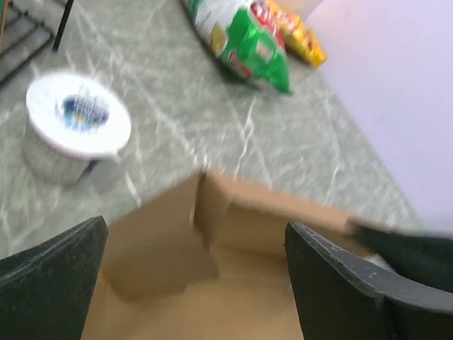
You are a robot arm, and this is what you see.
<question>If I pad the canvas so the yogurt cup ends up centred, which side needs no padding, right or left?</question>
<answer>Right</answer>
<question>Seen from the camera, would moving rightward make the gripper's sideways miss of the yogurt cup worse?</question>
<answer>Yes</answer>
